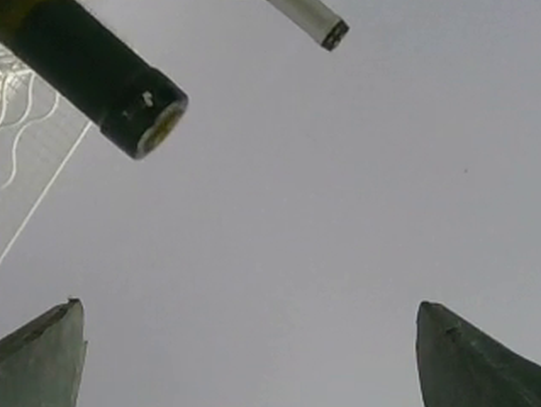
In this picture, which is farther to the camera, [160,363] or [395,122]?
[160,363]

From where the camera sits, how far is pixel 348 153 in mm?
813

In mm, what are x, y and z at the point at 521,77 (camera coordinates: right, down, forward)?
(291, -146, 769)

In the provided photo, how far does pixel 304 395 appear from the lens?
869 millimetres

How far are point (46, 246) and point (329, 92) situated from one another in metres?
0.426

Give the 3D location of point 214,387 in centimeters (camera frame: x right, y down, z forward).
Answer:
(-7.5, 24.7, 88.6)

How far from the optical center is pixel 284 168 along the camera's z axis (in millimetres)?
828

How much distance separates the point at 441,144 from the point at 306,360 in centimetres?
32.3

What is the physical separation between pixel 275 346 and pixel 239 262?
0.121m

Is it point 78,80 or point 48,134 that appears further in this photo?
point 48,134

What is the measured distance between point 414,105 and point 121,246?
0.414 m

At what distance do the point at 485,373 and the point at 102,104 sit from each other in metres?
0.164

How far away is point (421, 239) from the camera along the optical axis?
81.3 centimetres

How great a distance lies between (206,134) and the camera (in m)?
0.836

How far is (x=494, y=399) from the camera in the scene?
91mm

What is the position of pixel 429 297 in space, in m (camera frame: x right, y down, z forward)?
(0.198, 0.117, 0.823)

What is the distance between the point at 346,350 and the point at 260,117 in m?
0.315

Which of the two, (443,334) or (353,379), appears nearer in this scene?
(443,334)

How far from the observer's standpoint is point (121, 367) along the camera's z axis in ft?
2.956

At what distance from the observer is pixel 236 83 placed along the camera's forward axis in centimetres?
82.1

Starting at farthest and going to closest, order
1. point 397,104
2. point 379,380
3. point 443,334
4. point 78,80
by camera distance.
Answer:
point 379,380, point 397,104, point 78,80, point 443,334

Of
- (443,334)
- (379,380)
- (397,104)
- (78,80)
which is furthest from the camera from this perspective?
(379,380)

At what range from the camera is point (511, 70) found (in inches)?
30.33
